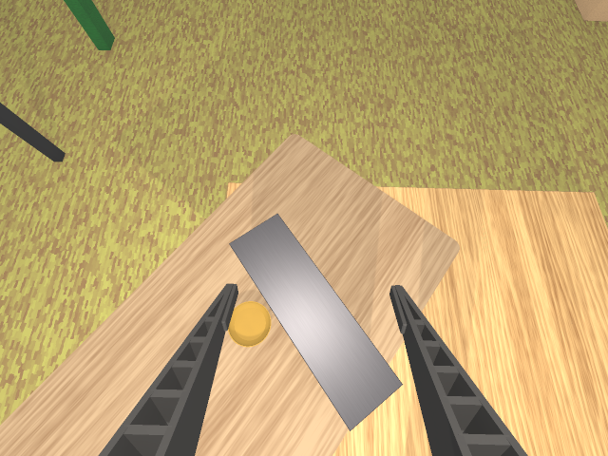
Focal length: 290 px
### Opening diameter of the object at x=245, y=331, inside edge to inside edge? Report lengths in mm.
~65 mm

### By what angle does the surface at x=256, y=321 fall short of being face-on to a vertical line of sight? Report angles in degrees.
~0°

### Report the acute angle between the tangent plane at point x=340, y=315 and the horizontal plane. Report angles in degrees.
~0°

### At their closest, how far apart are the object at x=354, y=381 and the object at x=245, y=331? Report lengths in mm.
~9 mm

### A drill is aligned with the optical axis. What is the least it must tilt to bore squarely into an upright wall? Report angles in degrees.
~70°

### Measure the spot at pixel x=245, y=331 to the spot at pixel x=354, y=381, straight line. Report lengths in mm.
~215 mm

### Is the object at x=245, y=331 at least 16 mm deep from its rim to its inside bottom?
no

